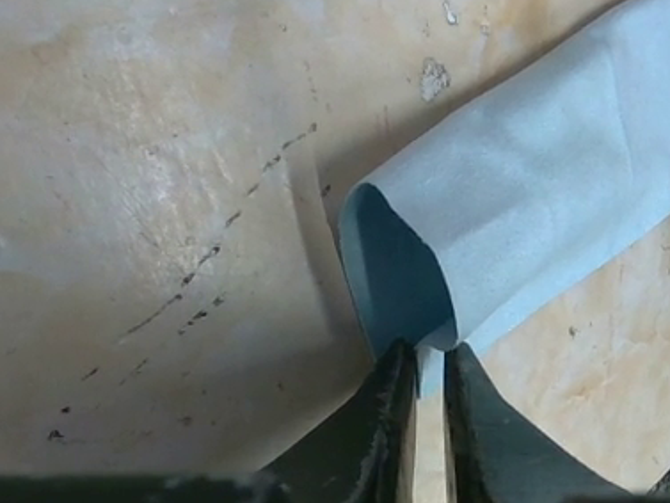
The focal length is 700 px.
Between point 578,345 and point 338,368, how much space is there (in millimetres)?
90

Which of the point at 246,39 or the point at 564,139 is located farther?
the point at 564,139

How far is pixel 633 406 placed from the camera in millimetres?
226

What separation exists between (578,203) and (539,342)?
1.67 inches

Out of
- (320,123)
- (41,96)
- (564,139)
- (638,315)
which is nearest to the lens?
(41,96)

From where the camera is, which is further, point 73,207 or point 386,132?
point 386,132

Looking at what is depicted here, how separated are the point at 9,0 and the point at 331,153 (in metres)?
0.057

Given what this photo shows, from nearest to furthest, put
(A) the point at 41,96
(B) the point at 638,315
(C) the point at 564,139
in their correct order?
1. (A) the point at 41,96
2. (C) the point at 564,139
3. (B) the point at 638,315

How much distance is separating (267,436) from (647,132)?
0.135 metres

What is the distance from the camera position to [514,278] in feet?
0.496

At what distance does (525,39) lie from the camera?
16.4cm

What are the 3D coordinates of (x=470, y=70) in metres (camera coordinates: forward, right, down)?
(0.153, 0.030, -0.040)

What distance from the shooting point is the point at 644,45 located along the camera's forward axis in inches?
7.16

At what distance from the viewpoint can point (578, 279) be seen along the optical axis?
0.183 metres

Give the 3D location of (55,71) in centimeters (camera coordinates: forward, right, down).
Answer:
(10.3, -3.9, -2.5)

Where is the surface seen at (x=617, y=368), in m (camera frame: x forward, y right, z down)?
(0.215, 0.092, 0.038)

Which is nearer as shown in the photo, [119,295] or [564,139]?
[119,295]

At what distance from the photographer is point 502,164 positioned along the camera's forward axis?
14.8 cm

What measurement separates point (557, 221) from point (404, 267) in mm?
42

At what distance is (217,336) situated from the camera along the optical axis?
0.407ft

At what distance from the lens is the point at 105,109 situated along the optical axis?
107 mm

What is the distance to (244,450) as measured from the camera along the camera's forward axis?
0.429ft

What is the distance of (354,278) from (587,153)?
0.234ft
